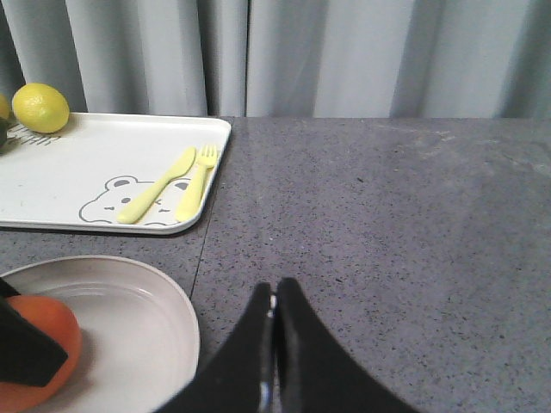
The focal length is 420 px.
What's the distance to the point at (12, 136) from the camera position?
586mm

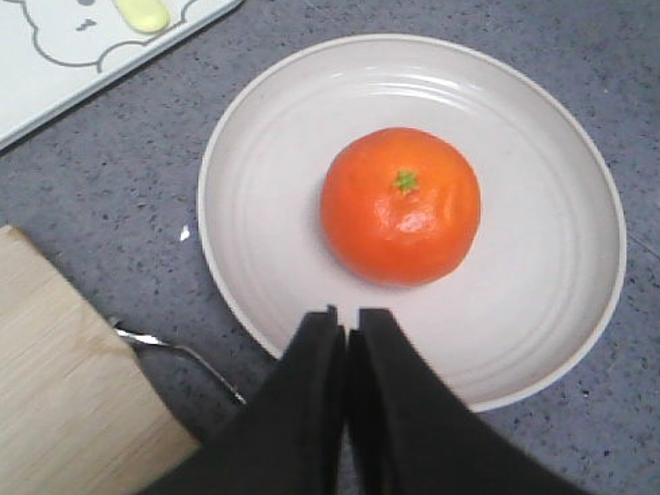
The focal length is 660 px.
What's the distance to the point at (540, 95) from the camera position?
340mm

